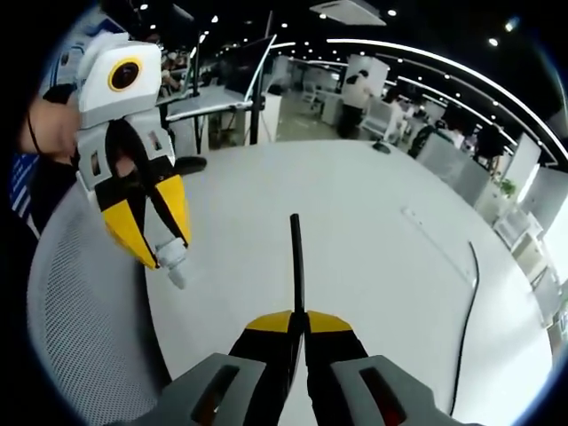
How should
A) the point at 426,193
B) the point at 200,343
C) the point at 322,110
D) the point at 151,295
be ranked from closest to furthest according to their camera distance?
the point at 200,343 < the point at 151,295 < the point at 426,193 < the point at 322,110

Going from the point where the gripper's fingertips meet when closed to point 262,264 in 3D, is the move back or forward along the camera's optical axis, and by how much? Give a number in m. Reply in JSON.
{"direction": "forward", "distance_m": 0.150}

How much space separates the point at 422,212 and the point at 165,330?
0.65 m

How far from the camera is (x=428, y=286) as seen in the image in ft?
0.92

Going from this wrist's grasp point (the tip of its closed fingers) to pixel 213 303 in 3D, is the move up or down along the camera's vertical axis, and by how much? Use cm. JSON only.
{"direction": "down", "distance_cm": 4.7}

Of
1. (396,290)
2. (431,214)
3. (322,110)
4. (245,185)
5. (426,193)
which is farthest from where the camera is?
(322,110)

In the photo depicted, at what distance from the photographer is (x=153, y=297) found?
0.20m

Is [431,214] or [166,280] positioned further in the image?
[431,214]

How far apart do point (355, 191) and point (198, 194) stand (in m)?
0.39

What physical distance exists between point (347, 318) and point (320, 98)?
482.7 cm

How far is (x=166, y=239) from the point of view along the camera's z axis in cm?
27.1

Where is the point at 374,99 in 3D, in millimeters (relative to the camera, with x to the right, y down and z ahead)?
(1252, -1863, 2248)

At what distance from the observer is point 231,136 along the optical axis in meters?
2.37

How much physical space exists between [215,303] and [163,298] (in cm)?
7.9

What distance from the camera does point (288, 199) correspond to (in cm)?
40.1

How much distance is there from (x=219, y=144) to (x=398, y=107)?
2.64 meters

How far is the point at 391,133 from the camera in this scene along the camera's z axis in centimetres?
235.2

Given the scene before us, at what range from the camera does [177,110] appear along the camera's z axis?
422 mm

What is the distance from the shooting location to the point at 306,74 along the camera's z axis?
4.04 meters

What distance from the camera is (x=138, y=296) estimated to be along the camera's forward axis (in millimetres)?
197

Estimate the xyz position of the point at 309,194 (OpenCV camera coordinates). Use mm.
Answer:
(38, -60, 426)

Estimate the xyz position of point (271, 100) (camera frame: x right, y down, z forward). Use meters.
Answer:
(-0.219, -1.231, 1.630)

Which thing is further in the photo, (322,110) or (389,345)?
(322,110)

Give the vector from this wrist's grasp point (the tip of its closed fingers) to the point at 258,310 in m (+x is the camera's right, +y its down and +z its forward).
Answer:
(-0.048, 0.055, 0.098)

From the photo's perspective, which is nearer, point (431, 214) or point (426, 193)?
point (431, 214)

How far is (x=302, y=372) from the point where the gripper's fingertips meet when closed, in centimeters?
12.6

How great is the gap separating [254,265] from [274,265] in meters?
0.03
